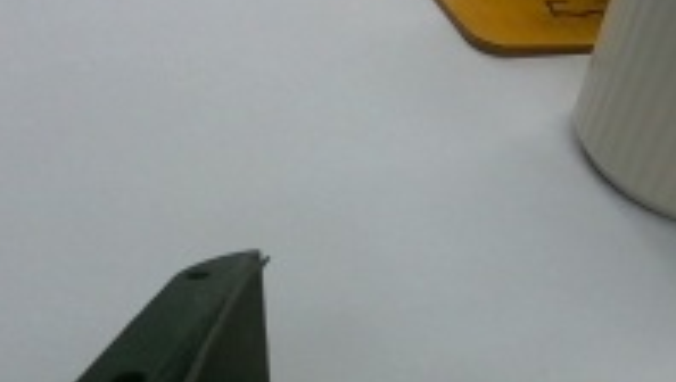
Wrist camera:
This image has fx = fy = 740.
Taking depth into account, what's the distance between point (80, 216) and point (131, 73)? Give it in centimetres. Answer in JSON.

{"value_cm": 7.0}

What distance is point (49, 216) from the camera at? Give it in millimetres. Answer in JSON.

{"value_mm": 209}

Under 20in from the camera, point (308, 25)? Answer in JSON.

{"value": true}

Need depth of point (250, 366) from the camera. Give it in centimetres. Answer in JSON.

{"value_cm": 9.4}

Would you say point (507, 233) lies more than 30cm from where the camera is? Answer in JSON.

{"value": false}

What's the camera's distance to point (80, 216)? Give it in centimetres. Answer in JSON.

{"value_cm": 21.0}

